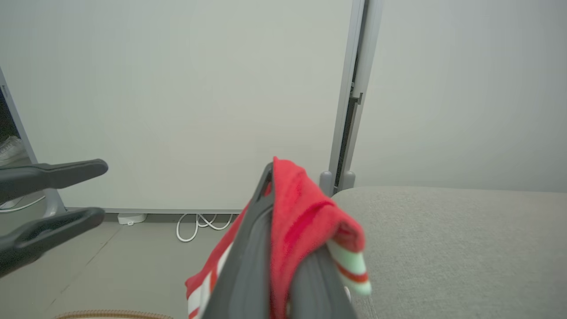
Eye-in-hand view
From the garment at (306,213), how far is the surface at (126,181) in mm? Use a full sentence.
The straight-line distance between the garment at (306,213) and the surface at (126,181) is 838 mm.
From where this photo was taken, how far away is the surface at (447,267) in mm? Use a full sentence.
From the look of it, the surface at (447,267) is 260 mm from the camera.
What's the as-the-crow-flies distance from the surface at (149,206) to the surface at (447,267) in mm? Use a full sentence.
The surface at (149,206) and the surface at (447,267) are 842 mm apart.
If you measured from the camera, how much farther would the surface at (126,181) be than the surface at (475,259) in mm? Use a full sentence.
The camera's distance to the surface at (126,181) is greater than its distance to the surface at (475,259) by 447 mm.
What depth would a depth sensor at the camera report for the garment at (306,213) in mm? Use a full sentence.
The distance from the camera to the garment at (306,213) is 68 mm.
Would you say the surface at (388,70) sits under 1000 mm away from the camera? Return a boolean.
True
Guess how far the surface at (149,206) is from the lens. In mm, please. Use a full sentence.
The distance between the lens and the surface at (149,206) is 760 mm.
